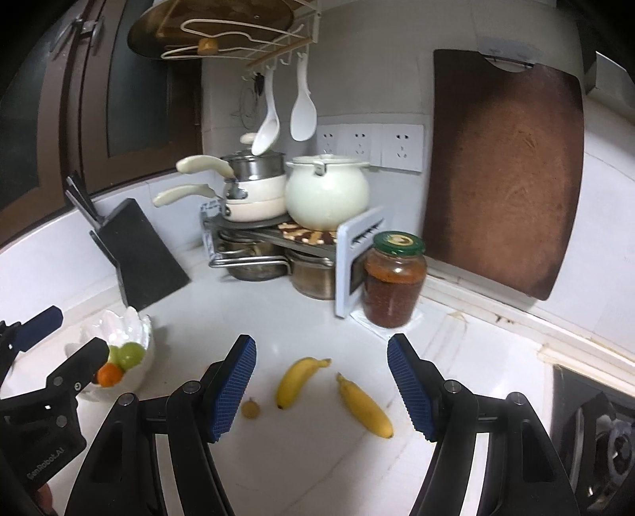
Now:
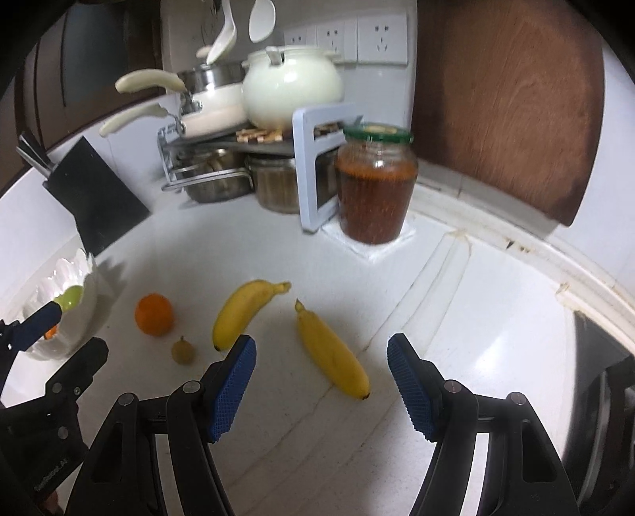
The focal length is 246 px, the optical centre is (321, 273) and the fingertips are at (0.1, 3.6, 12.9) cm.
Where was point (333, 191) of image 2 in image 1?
[358, 282]
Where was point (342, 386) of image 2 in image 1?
[373, 430]
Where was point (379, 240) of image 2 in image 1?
[395, 325]
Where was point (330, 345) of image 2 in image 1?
[364, 402]
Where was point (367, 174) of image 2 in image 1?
[390, 278]
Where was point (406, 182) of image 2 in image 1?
[418, 283]
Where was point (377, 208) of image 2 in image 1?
[395, 303]
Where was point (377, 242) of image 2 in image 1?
[394, 326]
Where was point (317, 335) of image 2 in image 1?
[354, 397]
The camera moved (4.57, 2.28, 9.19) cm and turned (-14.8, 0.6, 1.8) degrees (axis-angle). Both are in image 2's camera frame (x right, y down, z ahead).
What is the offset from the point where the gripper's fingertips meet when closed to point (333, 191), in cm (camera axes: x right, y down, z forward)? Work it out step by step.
In image 1: (358, 282)
Lens distortion: too large to triangulate
Estimated depth ~ 34.1 cm
Right of the camera ~ 1.8 cm
Down from the camera ~ -11.9 cm
Offset = (right, down, depth) - fingertips = (1.8, -11.9, 34.1) - (0.1, 3.6, 12.9) = (1.7, -15.5, 21.2) cm
If I closed now, would that point be between the fingertips? no
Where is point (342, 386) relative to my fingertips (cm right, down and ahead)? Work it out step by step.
In image 1: (373, 430)
Lens distortion: too large to triangulate
Estimated depth ~ 17.3 cm
Right of the camera ~ 1.6 cm
Down from the camera ~ 8.6 cm
Offset = (right, down, depth) - fingertips = (1.6, 8.6, 17.3) - (0.1, 3.6, 12.9) = (1.5, 5.0, 4.4) cm
If I closed now, would that point be between the fingertips? no
